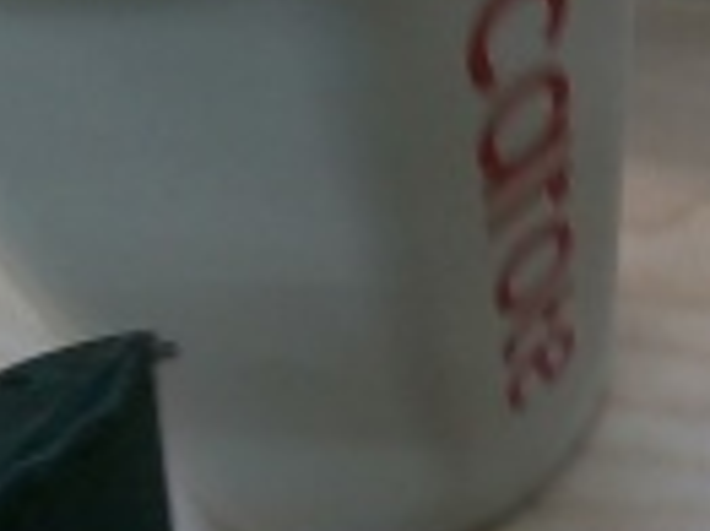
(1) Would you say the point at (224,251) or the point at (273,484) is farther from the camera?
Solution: The point at (273,484).
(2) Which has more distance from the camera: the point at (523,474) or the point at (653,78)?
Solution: The point at (653,78).
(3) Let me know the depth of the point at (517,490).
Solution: Approx. 6.4in.
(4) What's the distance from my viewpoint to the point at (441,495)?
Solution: Approx. 6.1in.
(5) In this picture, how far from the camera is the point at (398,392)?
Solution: Approx. 5.3in.
